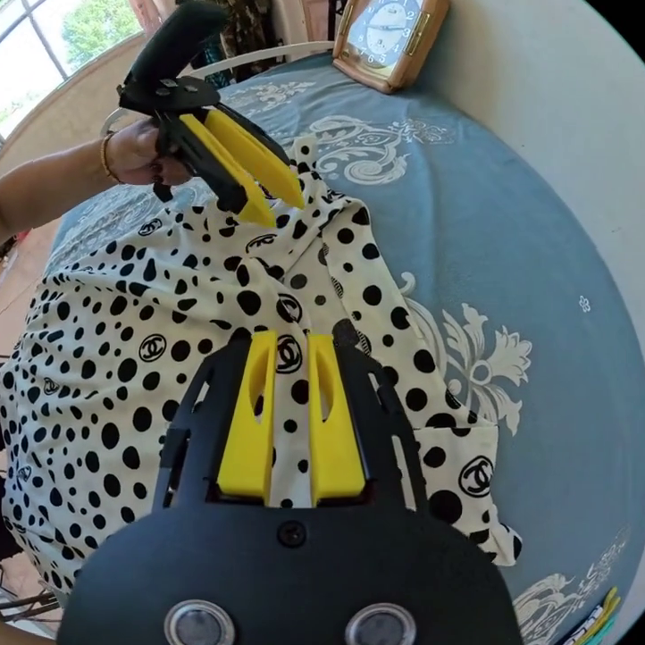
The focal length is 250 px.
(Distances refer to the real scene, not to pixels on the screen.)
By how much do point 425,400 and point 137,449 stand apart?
0.242 metres

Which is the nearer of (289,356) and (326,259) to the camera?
(289,356)

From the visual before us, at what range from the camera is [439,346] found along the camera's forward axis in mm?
190

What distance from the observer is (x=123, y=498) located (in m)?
0.140

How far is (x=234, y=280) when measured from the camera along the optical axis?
222 millimetres

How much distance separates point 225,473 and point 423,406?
153mm

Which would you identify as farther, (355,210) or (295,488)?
(355,210)

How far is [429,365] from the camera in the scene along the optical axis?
0.179 metres

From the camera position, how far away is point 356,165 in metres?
0.286

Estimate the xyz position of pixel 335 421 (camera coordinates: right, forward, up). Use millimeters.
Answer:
(5, 76, -31)

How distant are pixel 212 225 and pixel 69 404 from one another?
0.847 ft

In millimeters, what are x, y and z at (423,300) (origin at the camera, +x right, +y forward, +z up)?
(87, 207, 19)

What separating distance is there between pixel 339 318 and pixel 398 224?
0.398 feet

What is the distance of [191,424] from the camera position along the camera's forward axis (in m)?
0.067

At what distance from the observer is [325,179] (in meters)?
0.278

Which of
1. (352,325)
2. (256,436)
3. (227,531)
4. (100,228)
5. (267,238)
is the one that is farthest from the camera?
(100,228)

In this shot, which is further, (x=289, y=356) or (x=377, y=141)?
(x=377, y=141)

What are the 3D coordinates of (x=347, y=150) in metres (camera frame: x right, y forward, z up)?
(0.040, 0.302, 0.236)

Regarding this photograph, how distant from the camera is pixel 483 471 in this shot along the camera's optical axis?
5.47 inches

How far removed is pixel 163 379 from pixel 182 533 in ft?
0.612

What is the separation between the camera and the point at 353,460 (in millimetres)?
65

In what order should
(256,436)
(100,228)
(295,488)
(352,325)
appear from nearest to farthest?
(256,436) → (295,488) → (352,325) → (100,228)

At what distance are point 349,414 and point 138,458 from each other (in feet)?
0.664
